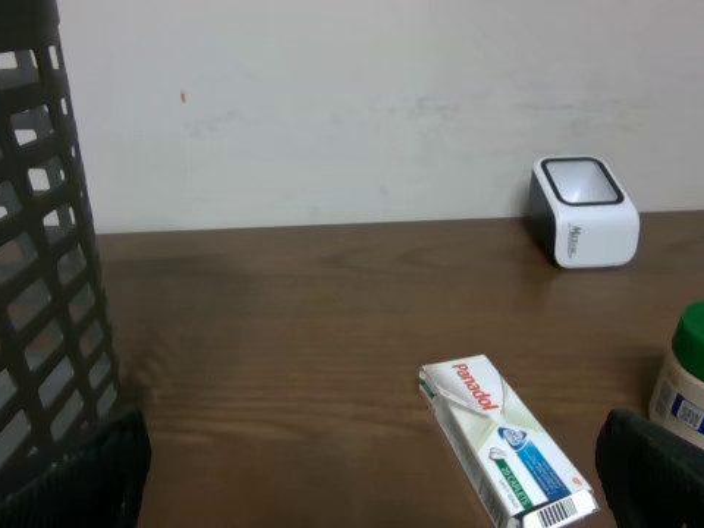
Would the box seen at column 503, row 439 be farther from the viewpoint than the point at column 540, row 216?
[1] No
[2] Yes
1
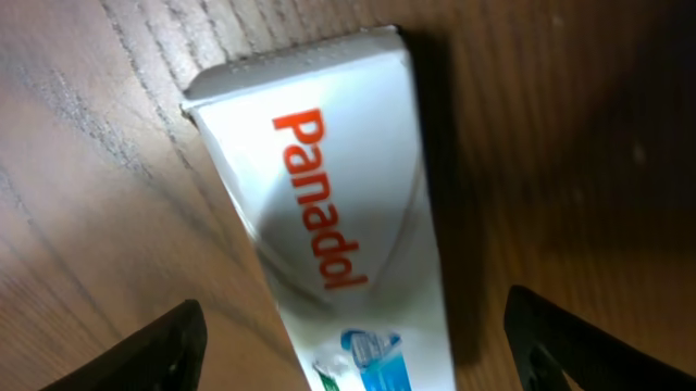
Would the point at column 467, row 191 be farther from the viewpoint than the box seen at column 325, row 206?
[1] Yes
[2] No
1
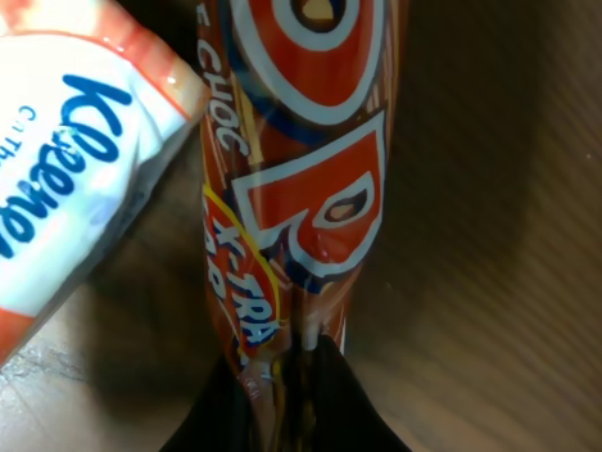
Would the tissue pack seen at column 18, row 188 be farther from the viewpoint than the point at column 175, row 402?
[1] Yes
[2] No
2
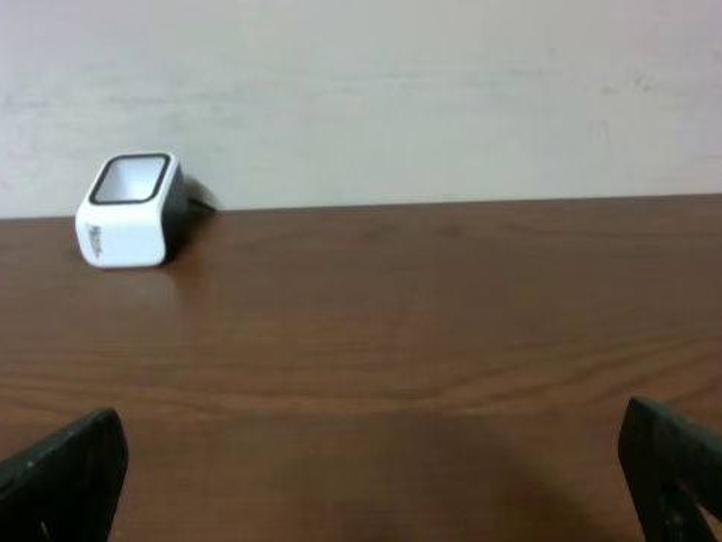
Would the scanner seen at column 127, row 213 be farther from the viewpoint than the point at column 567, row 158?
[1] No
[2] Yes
1
